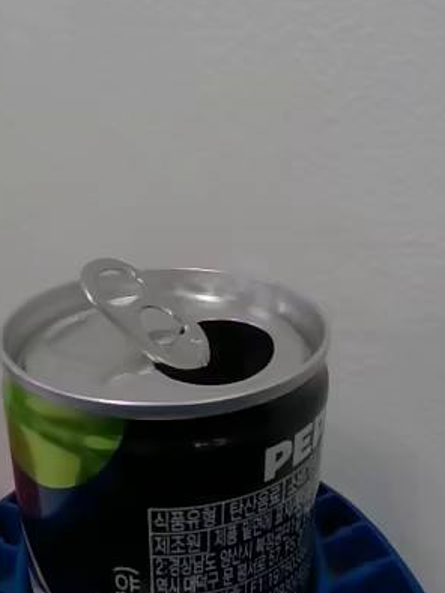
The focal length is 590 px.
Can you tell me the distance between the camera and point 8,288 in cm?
24.2

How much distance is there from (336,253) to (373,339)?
0.108 ft

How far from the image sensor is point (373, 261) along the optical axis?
0.658 ft

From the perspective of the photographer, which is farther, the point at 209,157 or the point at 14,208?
the point at 14,208

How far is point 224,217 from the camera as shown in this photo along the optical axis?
20.9 cm

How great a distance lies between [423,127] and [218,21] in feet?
0.234

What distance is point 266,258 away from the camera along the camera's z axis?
0.209m

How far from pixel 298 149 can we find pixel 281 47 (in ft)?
0.104

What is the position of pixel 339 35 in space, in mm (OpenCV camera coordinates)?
(35, -79, 183)

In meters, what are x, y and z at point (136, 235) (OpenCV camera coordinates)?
(-0.032, -0.023, 0.219)

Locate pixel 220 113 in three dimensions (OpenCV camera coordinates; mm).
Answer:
(-1, -61, 198)

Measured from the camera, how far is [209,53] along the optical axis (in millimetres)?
193

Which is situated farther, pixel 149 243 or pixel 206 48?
pixel 149 243

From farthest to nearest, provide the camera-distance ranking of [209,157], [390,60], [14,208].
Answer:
[14,208]
[209,157]
[390,60]

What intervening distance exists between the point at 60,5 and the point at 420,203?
13.7 cm

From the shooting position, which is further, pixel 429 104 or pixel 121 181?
pixel 121 181

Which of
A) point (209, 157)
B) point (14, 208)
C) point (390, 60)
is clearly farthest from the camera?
point (14, 208)

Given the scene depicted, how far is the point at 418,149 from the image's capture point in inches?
7.33

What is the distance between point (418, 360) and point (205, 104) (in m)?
0.112

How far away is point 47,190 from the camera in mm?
222

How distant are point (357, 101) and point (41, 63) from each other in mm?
110

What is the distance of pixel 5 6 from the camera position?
203 millimetres

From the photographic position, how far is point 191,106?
0.199 metres
